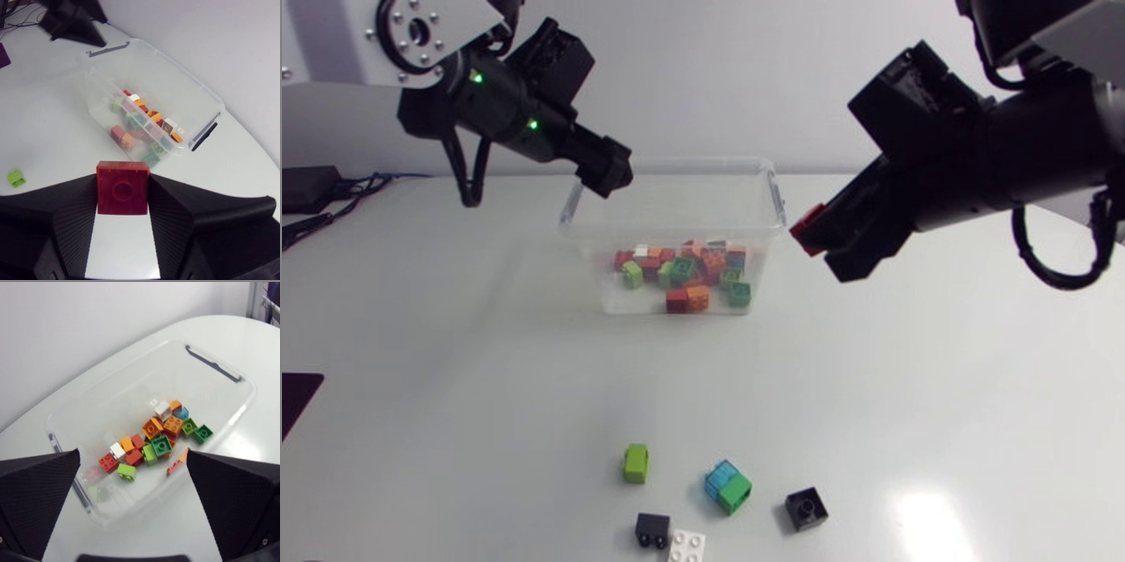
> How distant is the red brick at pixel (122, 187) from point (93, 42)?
8.1 in
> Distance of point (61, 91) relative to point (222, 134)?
21.0 in
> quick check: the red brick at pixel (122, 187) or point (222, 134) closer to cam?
the red brick at pixel (122, 187)
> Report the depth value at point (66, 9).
6.1 in
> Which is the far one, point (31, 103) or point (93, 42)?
point (31, 103)
